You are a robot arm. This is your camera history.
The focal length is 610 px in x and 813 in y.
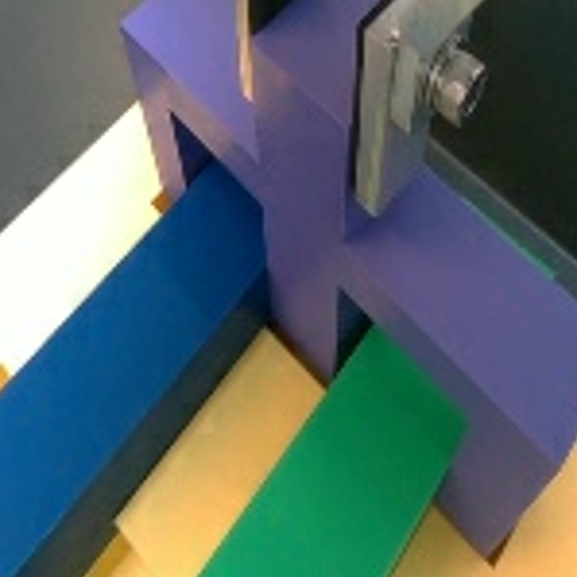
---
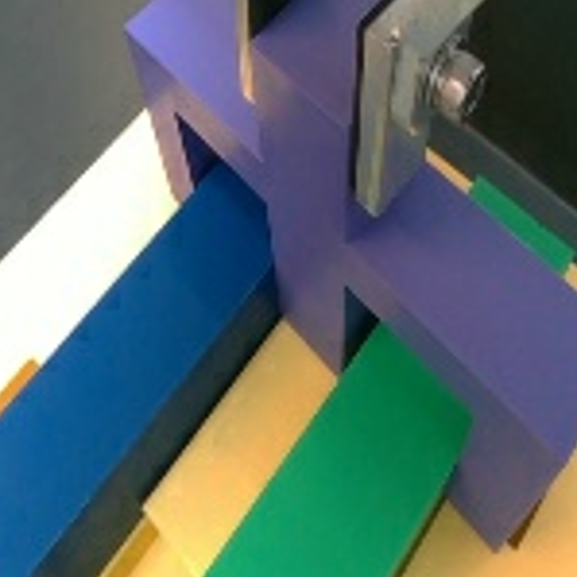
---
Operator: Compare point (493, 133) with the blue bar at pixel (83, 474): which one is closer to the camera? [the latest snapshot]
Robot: The blue bar at pixel (83, 474)
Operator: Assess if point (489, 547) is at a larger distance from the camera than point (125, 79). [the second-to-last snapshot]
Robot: No
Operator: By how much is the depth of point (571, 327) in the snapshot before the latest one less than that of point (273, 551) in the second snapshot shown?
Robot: 2.3 cm
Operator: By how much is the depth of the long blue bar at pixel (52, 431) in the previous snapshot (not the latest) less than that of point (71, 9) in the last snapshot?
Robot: 19.2 cm
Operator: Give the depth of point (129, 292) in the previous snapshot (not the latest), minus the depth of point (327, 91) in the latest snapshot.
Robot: 5.5 cm
